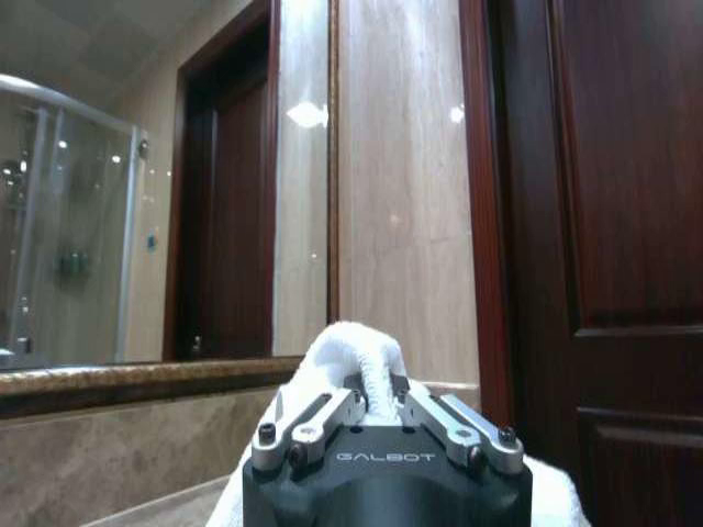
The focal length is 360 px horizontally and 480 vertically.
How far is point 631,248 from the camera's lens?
0.795 meters

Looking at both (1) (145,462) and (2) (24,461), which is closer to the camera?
(2) (24,461)

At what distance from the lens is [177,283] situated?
167.7 centimetres

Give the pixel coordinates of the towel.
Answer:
(354, 354)

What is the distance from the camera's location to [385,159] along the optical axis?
3.617ft

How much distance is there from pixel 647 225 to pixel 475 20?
563 millimetres

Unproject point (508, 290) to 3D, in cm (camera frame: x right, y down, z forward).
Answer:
(36.1, 3.8, 84.0)

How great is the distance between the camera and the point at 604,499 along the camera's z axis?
0.777m

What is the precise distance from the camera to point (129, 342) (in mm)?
1825

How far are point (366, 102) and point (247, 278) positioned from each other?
0.717m

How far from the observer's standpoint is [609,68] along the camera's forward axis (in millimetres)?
856

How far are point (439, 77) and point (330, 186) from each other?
39.4cm

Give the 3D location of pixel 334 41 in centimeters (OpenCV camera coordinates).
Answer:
(-6.3, -55.4, 116.2)

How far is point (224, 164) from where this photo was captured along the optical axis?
1671 mm

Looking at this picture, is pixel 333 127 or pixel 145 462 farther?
pixel 333 127

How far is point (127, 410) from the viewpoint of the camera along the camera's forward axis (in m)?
0.564

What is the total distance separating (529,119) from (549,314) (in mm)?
389

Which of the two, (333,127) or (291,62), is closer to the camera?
(333,127)
